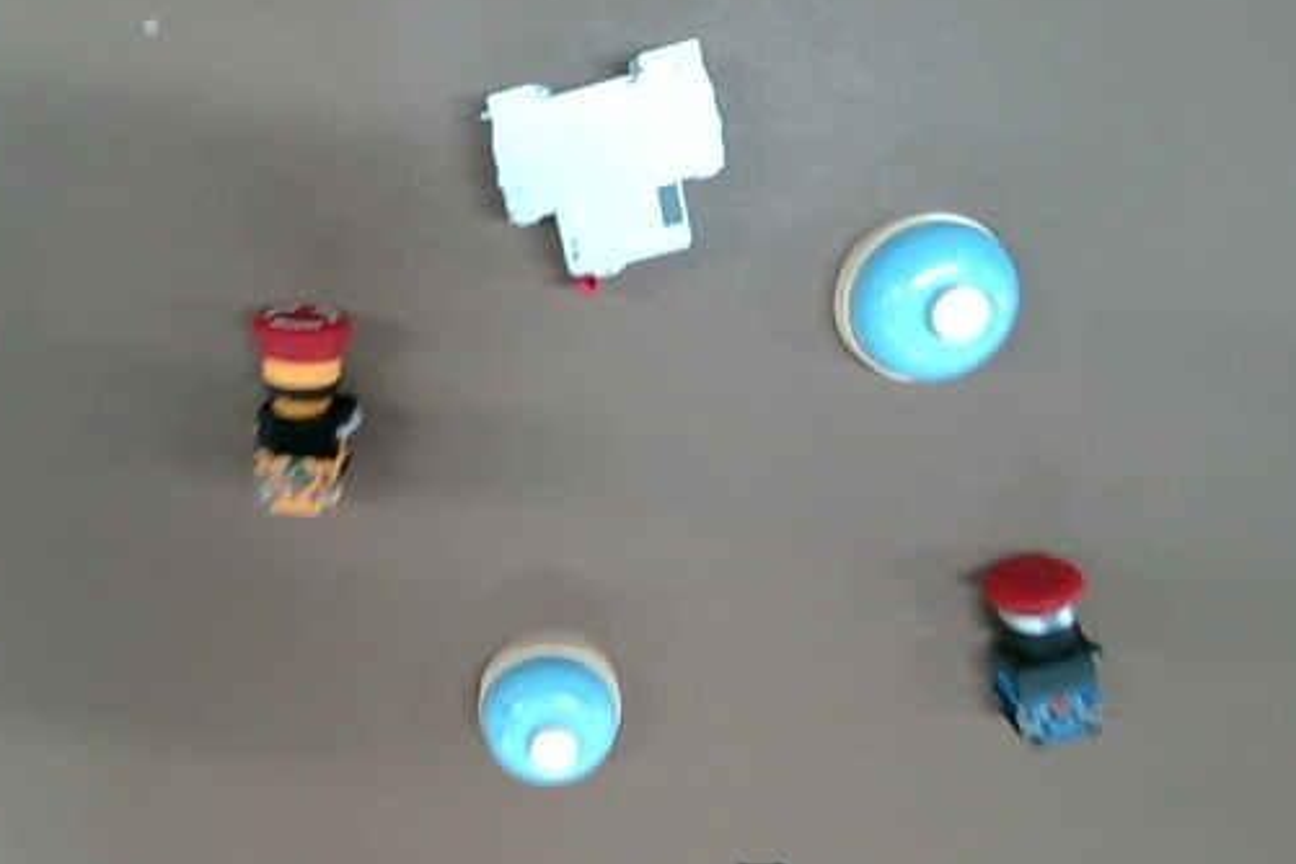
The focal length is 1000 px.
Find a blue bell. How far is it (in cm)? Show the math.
Pixel: (549, 710)
Endpoints: (549, 640), (549, 787)
Span in the image = 787 − 640 = 147 px
True span ≈ 6.3 cm
Depth = focal length × true span ÷ span in the image = 1000 × 6.3 ÷ 147 = 42.9 cm
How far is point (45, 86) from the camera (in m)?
0.37
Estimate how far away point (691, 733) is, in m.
0.46
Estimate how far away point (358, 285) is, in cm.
39.2
